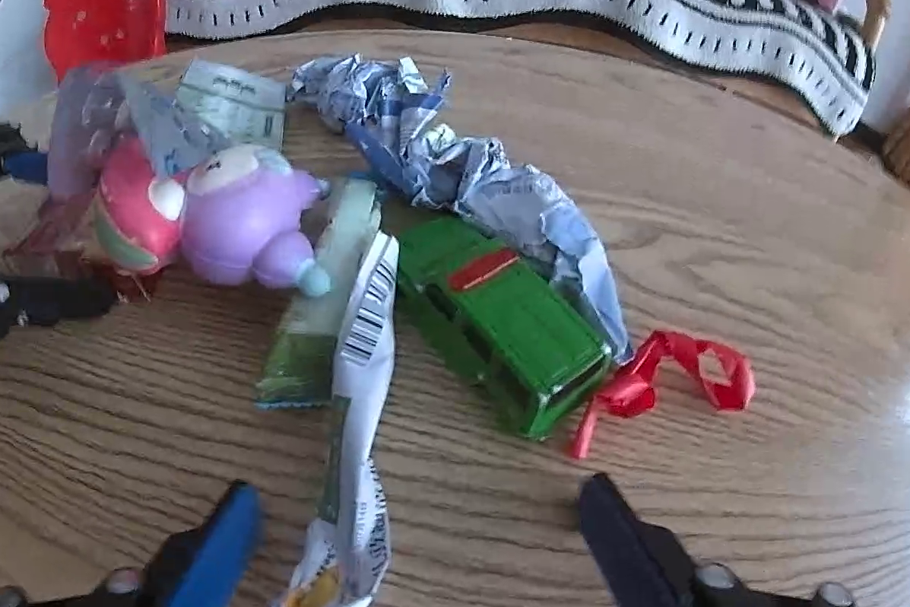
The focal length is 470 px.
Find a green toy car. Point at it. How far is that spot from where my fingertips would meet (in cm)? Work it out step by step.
Where the fingertips would meet: at (425, 493), depth: about 12.9 cm
Green toy car: at (483, 309), depth: about 12.5 cm
Ahead = object depth - fingertip depth = 12.5 - 12.9 = -0.4 cm
Right of the fingertips: about 1.6 cm
Down from the fingertips: about -5.1 cm
Total distance = sqrt(ahead^2 + right^2 + down^2) = sqrt((-0.4)^2 + 1.6^2 + (-5.1)^2) = 5.4 cm
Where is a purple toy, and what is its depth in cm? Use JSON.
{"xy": [247, 199], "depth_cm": 12.1}
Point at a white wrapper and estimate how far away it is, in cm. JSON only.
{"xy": [335, 580], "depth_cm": 10.9}
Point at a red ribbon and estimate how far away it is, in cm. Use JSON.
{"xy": [627, 395], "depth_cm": 12.8}
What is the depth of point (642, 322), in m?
0.153
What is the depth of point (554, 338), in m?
0.121
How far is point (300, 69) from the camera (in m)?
0.211
